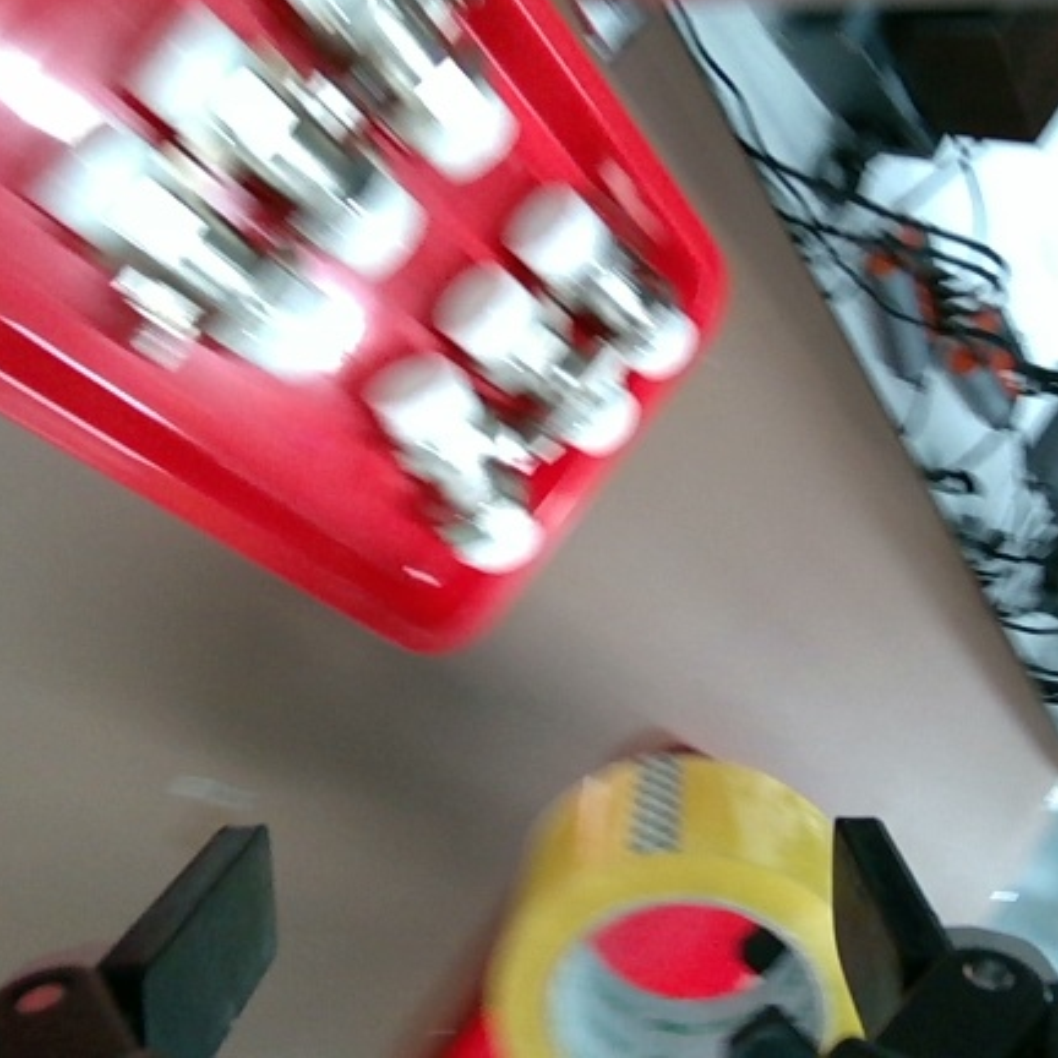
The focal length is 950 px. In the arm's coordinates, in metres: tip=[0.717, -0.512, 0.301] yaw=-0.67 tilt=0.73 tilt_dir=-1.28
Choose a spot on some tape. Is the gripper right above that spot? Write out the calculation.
Tape: at (662, 831)
Spot straight below the gripper: (149, 369)
Error right in the image ≈ 0.059 m
Error up in the image ≈ -0.078 m
Image right, in the arm's axes = (cos(yaw), sin(yaw)) = (cos(-0.67), sin(-0.67)) = (0.784, -0.621)
Image up, in the arm's axes = (-sin(yaw), cos(yaw)) = (0.621, 0.784)
Move = error right · image right + error up · image up = 0.059 · (0.784, -0.621) + (-0.078) · (0.621, 0.784) = (-0.002, -0.098) m
New position = tip + move = (0.717, -0.512) + (-0.002, -0.098) = (0.715, -0.610) m
Length of the move = √((-0.002)² + (-0.098)²) = 0.098 m
Lined up (within 0.02 m)? 0.098 ≥ 0.02, so no
